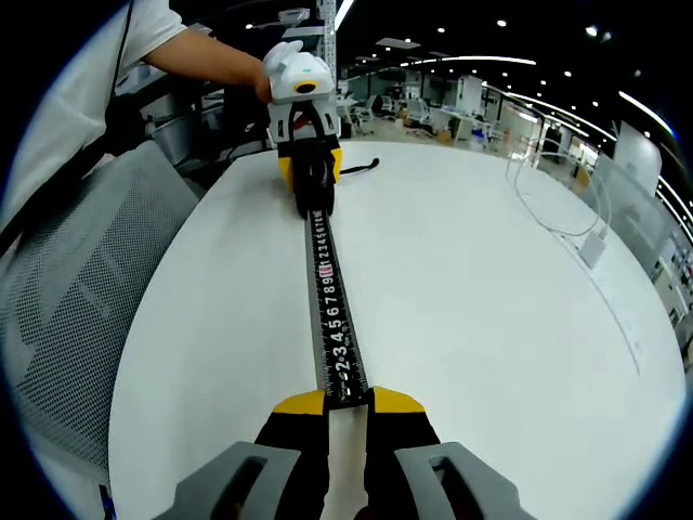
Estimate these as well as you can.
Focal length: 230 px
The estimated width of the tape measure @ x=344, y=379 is 27 mm.
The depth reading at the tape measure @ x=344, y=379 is 120 mm.
